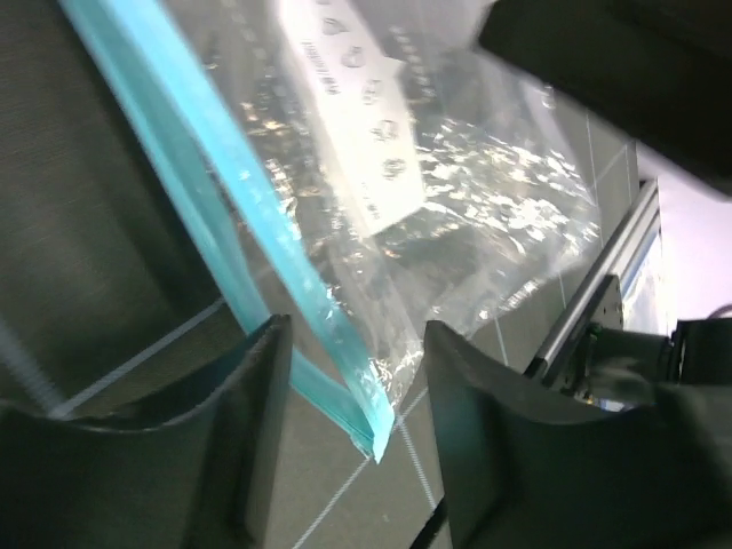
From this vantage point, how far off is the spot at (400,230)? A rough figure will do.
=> 22 centimetres
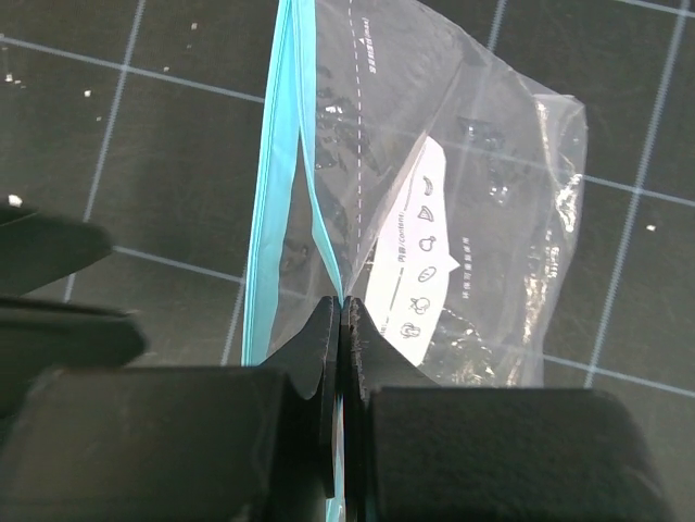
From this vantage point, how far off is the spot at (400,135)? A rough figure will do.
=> 25 centimetres
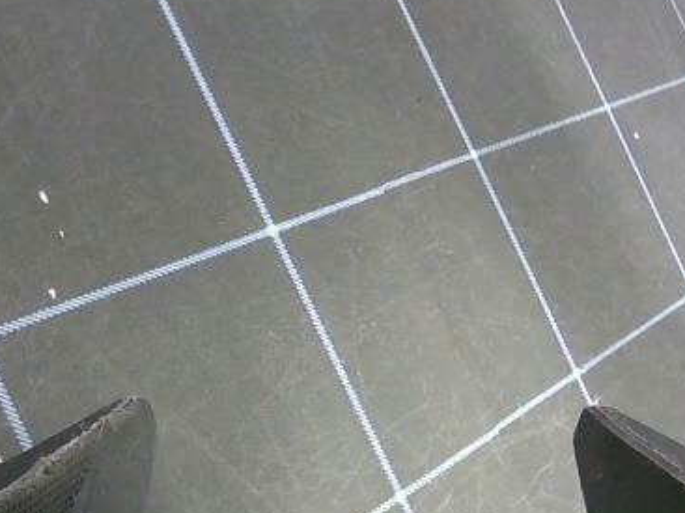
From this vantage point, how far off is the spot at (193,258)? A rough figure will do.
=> 25 centimetres
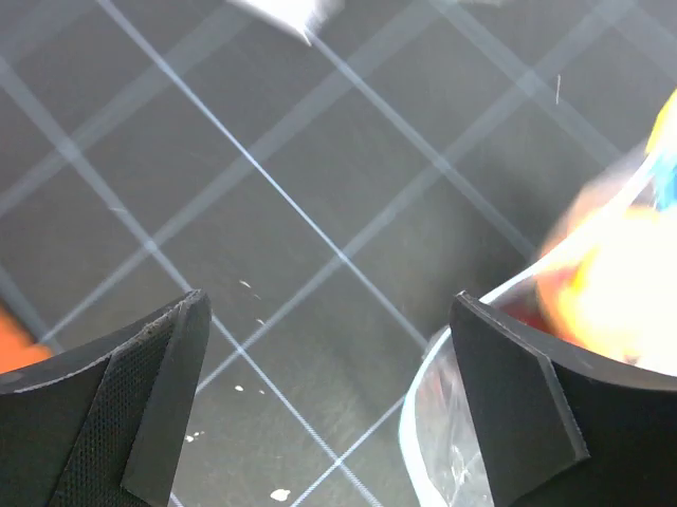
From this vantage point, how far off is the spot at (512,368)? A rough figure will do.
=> 10 centimetres
